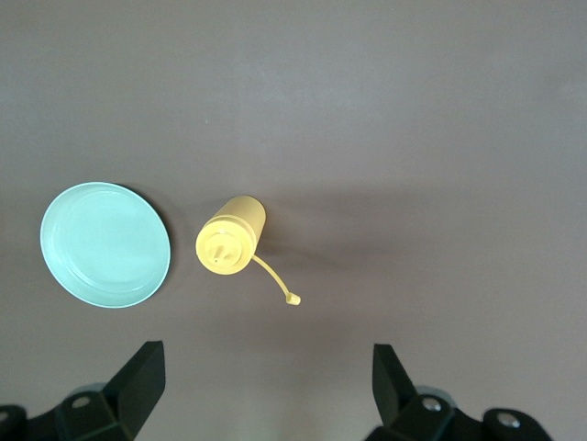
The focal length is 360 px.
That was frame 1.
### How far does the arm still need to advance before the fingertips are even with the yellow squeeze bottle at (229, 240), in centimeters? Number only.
21.5

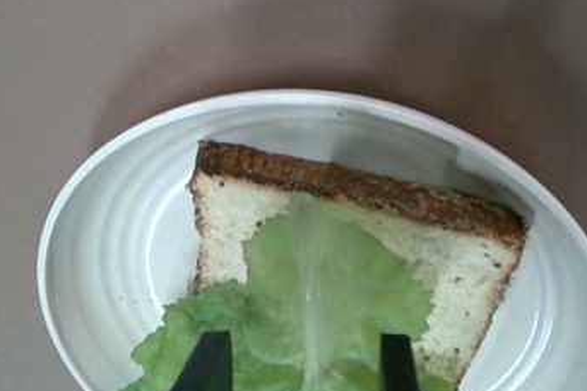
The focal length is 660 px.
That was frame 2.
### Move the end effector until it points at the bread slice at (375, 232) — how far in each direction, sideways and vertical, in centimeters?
right 1.9, then up 2.2

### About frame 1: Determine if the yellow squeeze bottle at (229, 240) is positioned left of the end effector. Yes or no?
yes

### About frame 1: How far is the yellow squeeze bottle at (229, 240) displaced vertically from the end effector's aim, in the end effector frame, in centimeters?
up 1.6

